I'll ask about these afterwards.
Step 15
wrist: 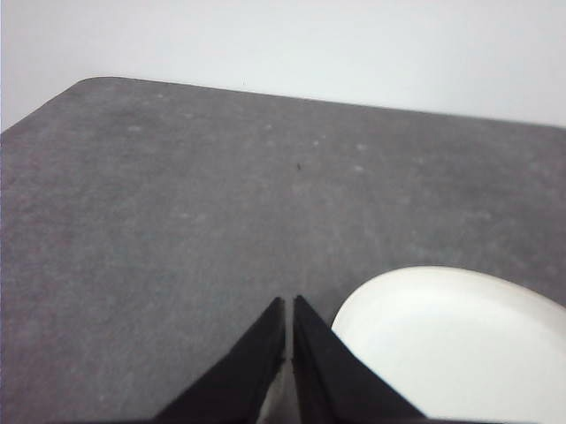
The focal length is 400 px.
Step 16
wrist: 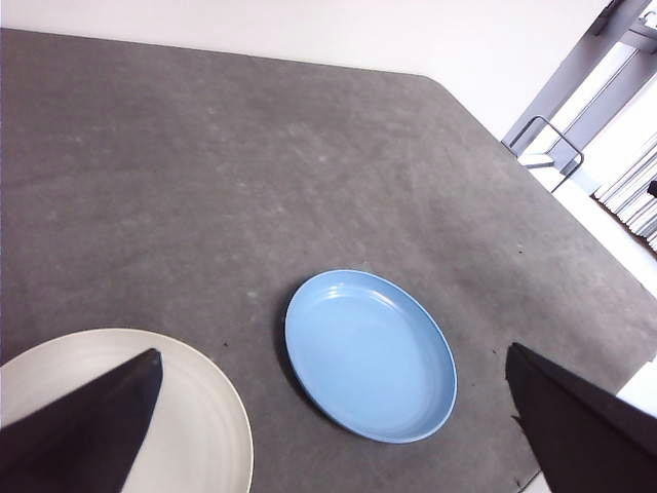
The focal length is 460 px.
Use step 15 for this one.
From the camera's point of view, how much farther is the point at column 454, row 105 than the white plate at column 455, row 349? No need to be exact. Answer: About 0.47 m.
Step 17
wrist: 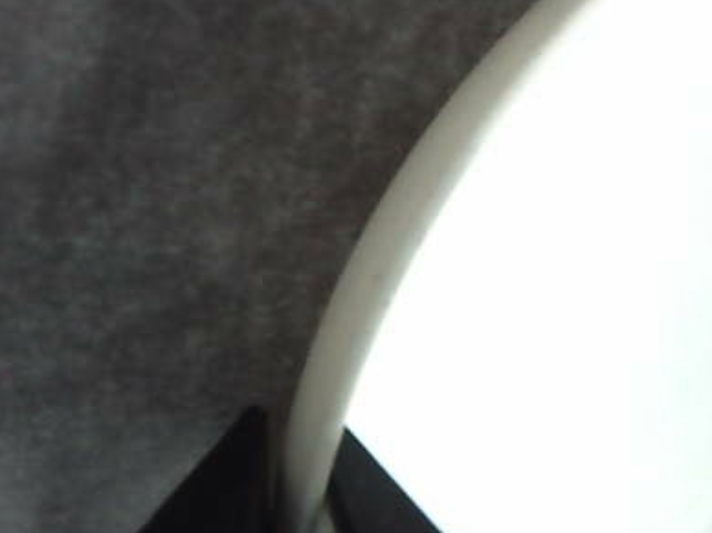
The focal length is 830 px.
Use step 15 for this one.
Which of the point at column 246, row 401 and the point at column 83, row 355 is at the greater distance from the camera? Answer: The point at column 83, row 355 is further.
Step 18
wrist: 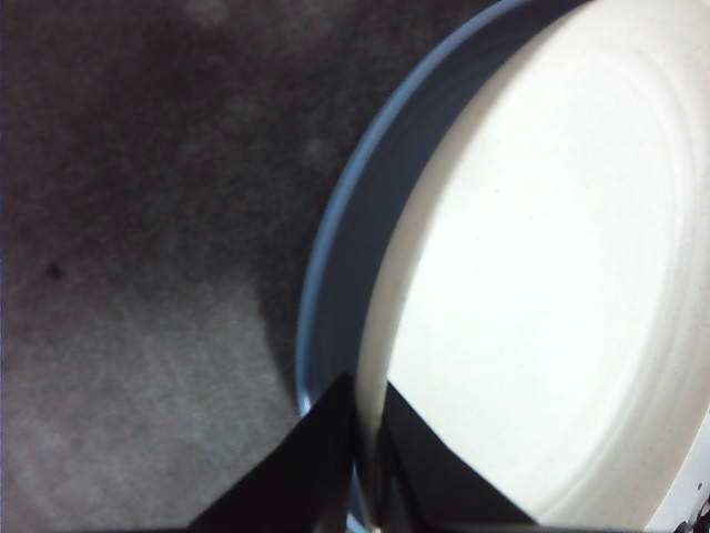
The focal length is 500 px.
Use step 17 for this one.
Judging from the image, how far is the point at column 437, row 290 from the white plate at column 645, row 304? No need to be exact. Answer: approx 0.06 m
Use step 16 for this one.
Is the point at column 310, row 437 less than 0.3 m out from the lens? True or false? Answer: false
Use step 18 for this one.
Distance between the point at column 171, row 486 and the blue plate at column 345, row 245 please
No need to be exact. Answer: Just about 0.09 m.
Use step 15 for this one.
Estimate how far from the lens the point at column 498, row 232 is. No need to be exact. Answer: I'd say 0.41 m.
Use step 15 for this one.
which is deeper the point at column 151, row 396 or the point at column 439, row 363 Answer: The point at column 439, row 363 lies farther out.
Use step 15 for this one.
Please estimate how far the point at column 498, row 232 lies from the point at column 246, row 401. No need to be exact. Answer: My estimate is 0.41 m.
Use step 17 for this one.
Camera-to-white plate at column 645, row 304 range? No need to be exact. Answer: The white plate at column 645, row 304 sits about 0.16 m away.
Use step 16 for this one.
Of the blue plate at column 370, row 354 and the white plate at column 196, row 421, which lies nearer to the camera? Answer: I'd say the white plate.
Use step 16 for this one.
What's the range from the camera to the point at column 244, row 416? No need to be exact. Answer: That's 0.38 m.
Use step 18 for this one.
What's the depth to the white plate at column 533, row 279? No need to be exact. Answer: Around 0.14 m.
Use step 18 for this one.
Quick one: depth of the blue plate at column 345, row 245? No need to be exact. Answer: Somewhere near 0.14 m.
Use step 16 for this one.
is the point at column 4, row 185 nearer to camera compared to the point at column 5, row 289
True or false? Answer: false
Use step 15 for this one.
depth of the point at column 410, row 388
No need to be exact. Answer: Somewhere near 0.24 m.
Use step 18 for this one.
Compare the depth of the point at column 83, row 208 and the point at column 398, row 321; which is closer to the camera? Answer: The point at column 398, row 321.
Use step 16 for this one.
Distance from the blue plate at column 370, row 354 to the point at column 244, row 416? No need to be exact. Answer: 0.16 m or so.
